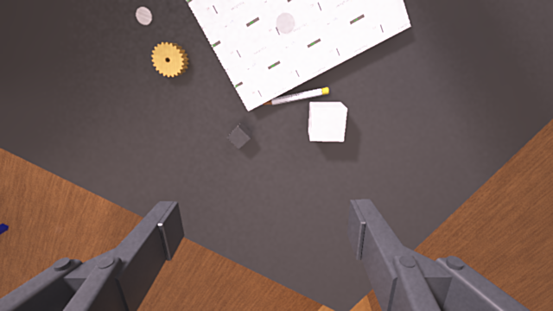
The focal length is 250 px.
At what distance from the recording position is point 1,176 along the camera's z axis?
5.253ft

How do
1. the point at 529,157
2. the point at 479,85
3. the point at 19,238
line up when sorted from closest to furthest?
1. the point at 479,85
2. the point at 529,157
3. the point at 19,238

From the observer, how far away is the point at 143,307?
6.514 feet

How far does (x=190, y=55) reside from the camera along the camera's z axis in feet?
1.272

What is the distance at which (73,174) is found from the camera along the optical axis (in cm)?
47.8

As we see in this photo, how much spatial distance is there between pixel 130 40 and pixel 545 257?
7.936 feet

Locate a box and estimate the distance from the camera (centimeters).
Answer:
[296, 51], 35.6 centimeters

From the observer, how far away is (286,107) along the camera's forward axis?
0.409 m

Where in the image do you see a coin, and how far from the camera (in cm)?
(285, 22), 34.2 cm

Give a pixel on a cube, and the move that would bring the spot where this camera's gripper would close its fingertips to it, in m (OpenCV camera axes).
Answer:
(239, 136), offset (-0.052, -0.062, 0.275)

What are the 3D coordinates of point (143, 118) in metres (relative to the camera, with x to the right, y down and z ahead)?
(-0.223, -0.062, 0.429)

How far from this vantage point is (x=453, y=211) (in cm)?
46.3

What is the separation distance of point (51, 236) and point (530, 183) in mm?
3023

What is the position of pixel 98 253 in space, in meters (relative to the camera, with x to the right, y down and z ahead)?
(-1.260, 0.692, 1.799)

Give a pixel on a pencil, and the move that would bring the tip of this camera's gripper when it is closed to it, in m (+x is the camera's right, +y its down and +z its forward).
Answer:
(297, 96), offset (0.039, -0.122, 0.266)

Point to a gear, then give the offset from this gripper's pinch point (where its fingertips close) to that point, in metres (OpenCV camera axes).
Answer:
(169, 59), offset (-0.156, -0.177, 0.260)

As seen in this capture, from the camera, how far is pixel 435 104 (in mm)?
395

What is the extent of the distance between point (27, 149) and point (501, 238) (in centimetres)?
221.1

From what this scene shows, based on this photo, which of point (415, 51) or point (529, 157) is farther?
point (529, 157)

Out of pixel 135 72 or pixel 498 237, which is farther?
pixel 498 237

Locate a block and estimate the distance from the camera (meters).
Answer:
(327, 121), 0.365 meters

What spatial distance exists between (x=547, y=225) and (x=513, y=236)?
18.5cm

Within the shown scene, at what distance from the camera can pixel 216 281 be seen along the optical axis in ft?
6.027
